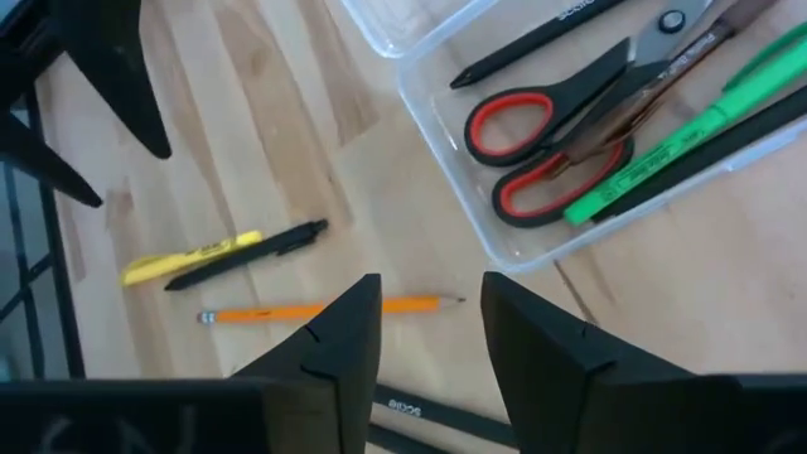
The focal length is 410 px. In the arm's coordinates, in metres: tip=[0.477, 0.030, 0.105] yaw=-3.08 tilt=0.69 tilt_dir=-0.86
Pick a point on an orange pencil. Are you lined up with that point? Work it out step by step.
Orange pencil: at (405, 304)
Going straight down, the gripper lands at: (523, 298)
Offset right in the picture ≈ -0.063 m
Offset up in the picture ≈ -0.003 m
Picture right, in the arm's axes = (cos(yaw), sin(yaw)) = (cos(-3.08), sin(-3.08)) = (-0.998, -0.062)
Picture up, in the arm's axes = (-sin(yaw), cos(yaw)) = (0.062, -0.998)
Move = offset right × picture right + offset up × picture up = -0.063 × (-0.998, -0.062) + (-0.003) × (0.062, -0.998) = (0.063, 0.007) m
New position = tip + move = (0.477, 0.030) + (0.063, 0.007) = (0.540, 0.037) m
Length of the move = √(0.063² + 0.007²) = 0.063 m
Lined up (within 0.02 m)? 0.063 ≥ 0.02, so no
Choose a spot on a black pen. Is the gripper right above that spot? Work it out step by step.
Black pen: at (298, 237)
Going straight down, the gripper lands at: (523, 298)
Offset right in the picture ≈ -0.136 m
Offset up in the picture ≈ 0.038 m
Picture right, in the arm's axes = (cos(yaw), sin(yaw)) = (cos(-3.08), sin(-3.08)) = (-0.998, -0.062)
Picture up, in the arm's axes = (-sin(yaw), cos(yaw)) = (0.062, -0.998)
Move = offset right × picture right + offset up × picture up = -0.136 × (-0.998, -0.062) + 0.038 × (0.062, -0.998) = (0.138, -0.029) m
New position = tip + move = (0.477, 0.030) + (0.138, -0.029) = (0.615, 0.001) m
Length of the move = √(0.138² + (-0.029)²) = 0.141 m
Lined up (within 0.02 m)? 0.141 ≥ 0.02, so no
